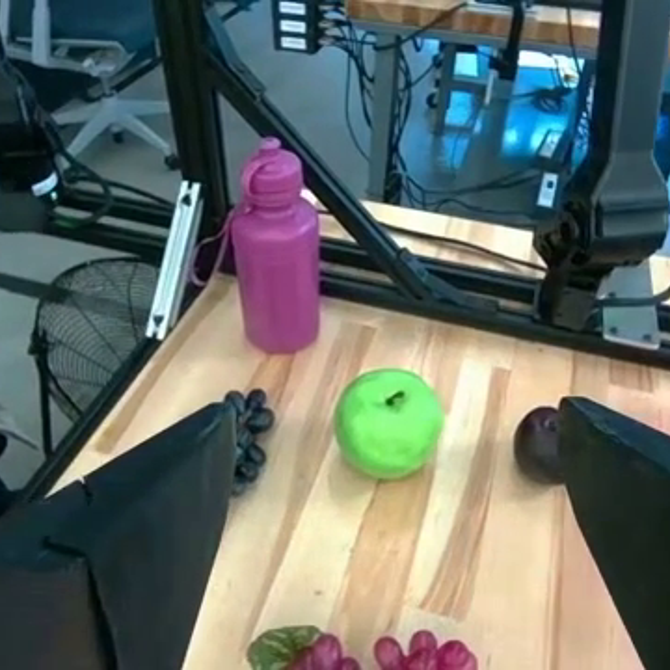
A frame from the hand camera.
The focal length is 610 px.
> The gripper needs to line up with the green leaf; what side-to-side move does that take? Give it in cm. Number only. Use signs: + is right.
-5.0
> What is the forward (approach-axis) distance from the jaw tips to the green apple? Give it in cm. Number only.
29.1
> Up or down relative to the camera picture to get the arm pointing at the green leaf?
down
